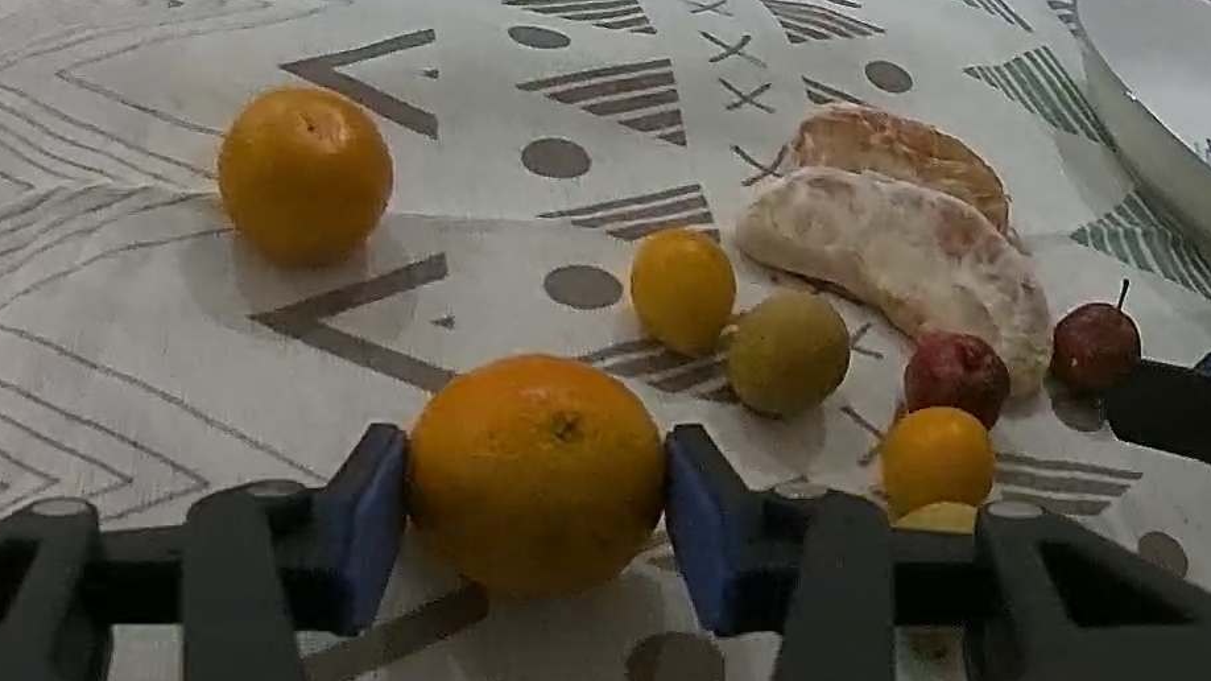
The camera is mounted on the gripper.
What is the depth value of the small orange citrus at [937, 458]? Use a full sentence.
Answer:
From the lens, the small orange citrus at [937, 458] is about 7.2 inches away.
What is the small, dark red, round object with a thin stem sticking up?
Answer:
It is a small, dark red, round fruit.
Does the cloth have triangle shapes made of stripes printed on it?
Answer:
Yes, the cloth has striped triangles printed on it.
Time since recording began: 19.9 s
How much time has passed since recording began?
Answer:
19.9 s have passed since recording began.
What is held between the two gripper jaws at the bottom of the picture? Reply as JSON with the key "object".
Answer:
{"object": "orange citrus fruit"}
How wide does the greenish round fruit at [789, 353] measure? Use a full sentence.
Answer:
To fit around the greenish round fruit at [789, 353], the fingers should spread 1.1 inches.
